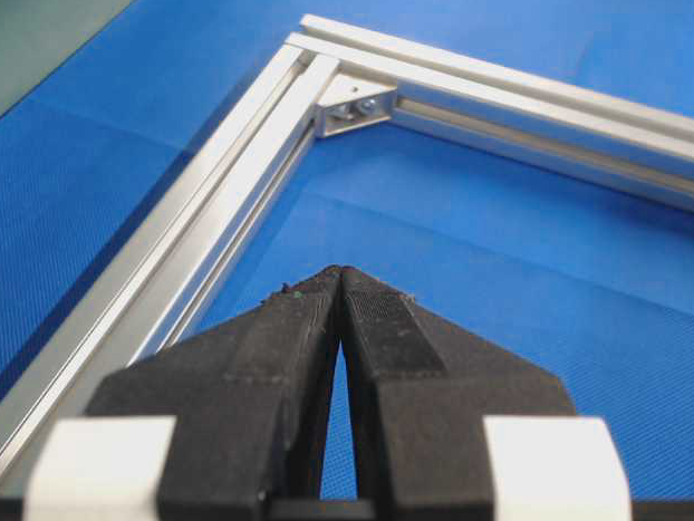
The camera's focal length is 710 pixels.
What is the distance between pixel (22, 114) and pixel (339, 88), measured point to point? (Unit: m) 0.145 m.
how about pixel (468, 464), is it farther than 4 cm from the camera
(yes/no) Yes.
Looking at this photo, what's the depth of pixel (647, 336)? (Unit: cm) 27.0 cm.
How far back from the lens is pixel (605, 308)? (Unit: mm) 277 mm.
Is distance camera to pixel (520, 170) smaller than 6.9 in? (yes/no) No.
